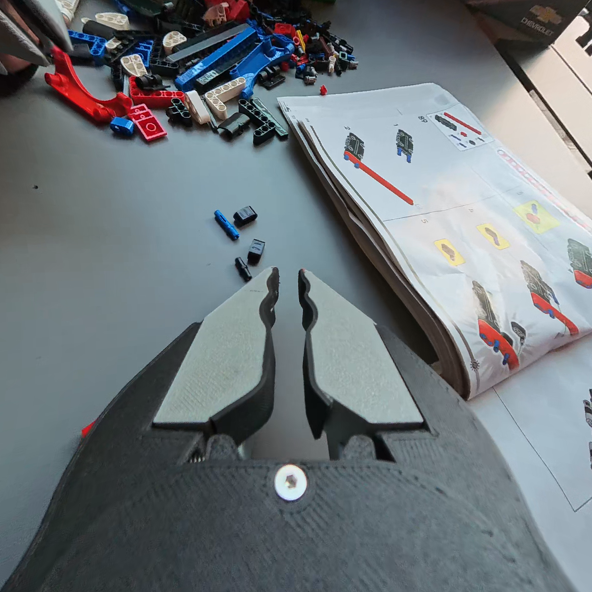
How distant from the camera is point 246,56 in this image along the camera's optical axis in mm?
249

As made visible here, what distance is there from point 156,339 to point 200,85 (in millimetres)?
215

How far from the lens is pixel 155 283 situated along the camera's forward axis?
16.1 centimetres

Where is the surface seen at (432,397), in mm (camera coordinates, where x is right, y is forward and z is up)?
(35, 71, -26)

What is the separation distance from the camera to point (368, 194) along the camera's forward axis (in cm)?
19.3

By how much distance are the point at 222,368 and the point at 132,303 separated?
10.9 cm

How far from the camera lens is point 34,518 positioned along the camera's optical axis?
0.113 metres

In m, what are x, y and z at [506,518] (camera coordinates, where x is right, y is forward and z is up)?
(0.038, 0.050, -0.040)

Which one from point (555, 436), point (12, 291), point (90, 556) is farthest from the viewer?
point (555, 436)

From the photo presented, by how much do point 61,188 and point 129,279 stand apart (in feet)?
0.266

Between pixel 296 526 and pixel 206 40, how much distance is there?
34.7 cm

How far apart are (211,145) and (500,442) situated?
0.928 feet

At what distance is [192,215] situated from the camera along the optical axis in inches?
7.24

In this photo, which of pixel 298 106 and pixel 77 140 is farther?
pixel 298 106

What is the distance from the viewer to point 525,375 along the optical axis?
0.183 meters

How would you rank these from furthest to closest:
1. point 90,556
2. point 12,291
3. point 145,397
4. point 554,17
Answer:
point 554,17 → point 12,291 → point 145,397 → point 90,556

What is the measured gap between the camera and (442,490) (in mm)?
50

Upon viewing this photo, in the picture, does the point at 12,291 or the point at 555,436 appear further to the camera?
the point at 555,436

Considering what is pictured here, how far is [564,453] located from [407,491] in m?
0.195

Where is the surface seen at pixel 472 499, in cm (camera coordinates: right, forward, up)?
(3.3, 5.2, -3.9)

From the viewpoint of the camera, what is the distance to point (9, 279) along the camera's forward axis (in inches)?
5.72

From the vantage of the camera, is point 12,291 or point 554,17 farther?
point 554,17

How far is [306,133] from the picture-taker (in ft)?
0.695
